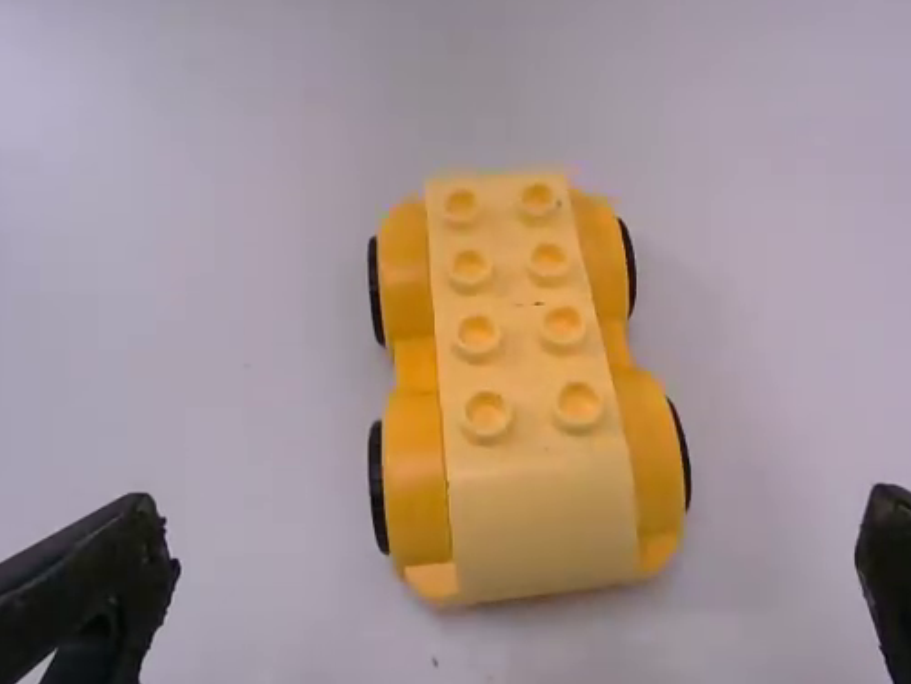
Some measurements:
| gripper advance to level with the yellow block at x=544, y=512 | 0.8 in. |
